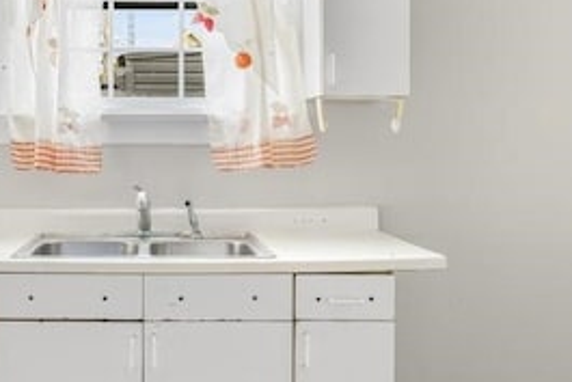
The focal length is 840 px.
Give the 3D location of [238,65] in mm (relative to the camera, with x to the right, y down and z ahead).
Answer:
(-158, -412, 2762)

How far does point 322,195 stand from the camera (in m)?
3.14

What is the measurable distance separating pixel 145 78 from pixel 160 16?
0.76 ft

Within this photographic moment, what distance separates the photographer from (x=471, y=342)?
10.7ft

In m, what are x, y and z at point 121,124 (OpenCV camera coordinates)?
(-0.59, -0.24, 2.96)

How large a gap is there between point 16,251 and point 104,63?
80cm

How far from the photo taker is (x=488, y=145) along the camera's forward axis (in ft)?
10.5

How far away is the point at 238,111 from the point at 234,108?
0.02 m

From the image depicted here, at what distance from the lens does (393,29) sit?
2.73m

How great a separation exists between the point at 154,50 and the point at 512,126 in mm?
1326

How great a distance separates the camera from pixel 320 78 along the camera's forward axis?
271cm

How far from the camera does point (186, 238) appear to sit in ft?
9.52

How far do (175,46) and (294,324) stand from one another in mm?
1109

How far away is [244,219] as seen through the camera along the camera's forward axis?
3.07 m

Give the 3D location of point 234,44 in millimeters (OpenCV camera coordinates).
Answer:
(-171, -481, 2745)

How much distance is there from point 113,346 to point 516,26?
1.86m

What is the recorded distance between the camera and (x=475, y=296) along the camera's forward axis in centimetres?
325

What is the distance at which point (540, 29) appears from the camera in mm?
3192
